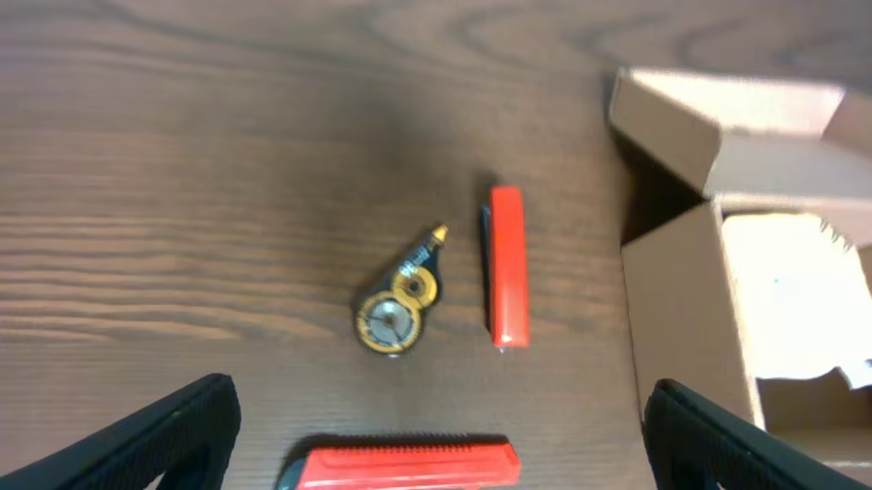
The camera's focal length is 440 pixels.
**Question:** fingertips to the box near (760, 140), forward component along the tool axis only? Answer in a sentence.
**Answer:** Moving straight along its axis, the tool tip reaches the level of the box near (760, 140) after 10.8 inches.

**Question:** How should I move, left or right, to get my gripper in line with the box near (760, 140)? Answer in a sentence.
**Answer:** Measured against the claw, the box near (760, 140) lies right.

